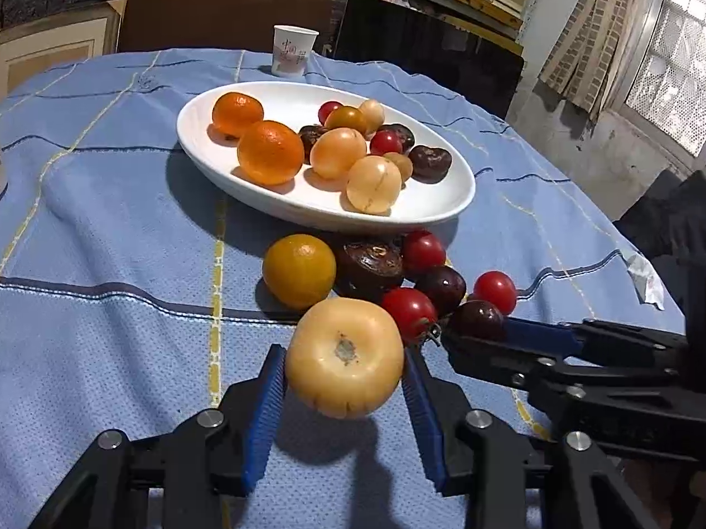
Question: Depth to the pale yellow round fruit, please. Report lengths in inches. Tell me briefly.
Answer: Roughly 4.2 inches.

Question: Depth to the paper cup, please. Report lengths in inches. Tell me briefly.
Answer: Roughly 17.7 inches.

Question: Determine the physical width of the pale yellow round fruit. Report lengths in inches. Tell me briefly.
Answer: I'd estimate 1.5 inches.

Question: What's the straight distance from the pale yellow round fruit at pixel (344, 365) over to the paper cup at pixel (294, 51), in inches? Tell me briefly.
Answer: About 20.1 inches apart.

